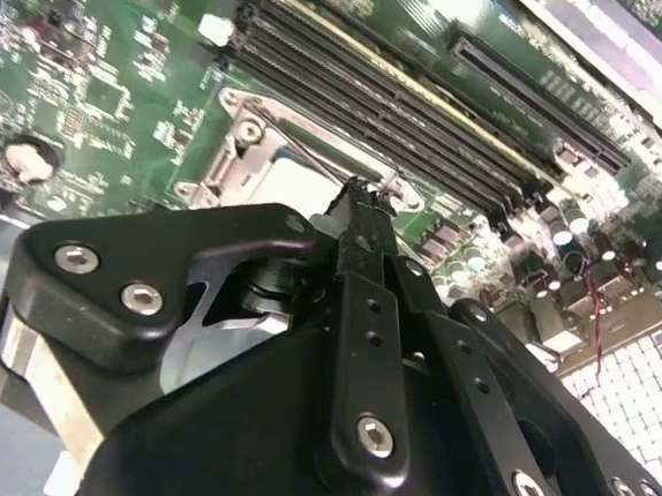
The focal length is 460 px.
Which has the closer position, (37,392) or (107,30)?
(37,392)

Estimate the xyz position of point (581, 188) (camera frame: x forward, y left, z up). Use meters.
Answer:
(0.202, -0.111, 0.026)

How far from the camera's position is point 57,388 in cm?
6.7

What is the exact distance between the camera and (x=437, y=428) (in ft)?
0.26

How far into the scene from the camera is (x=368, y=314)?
0.290ft

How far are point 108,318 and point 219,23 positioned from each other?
11.7cm

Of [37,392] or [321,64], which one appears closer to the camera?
[37,392]

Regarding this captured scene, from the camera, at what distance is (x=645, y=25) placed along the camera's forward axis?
0.09 m

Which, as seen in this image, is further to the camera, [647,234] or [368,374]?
[647,234]

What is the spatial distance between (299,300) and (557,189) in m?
0.14

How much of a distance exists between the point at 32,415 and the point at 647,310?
0.793 ft

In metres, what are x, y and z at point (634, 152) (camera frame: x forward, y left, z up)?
(0.188, -0.127, 0.040)

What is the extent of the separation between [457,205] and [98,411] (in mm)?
181

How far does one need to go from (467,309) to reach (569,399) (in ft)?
0.10

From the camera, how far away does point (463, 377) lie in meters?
0.08

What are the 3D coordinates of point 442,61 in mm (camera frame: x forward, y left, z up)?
(168, -41, 69)

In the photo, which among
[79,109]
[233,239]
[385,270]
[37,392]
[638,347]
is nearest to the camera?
[37,392]

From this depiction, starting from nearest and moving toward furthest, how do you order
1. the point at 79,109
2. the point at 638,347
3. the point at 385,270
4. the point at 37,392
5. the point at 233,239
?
the point at 37,392 → the point at 233,239 → the point at 385,270 → the point at 79,109 → the point at 638,347

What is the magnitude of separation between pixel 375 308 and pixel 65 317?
0.180ft

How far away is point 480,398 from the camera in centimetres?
7.9

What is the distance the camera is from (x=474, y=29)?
0.523 feet

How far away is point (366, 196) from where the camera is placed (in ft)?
0.49

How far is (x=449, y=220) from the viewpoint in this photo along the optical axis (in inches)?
8.61
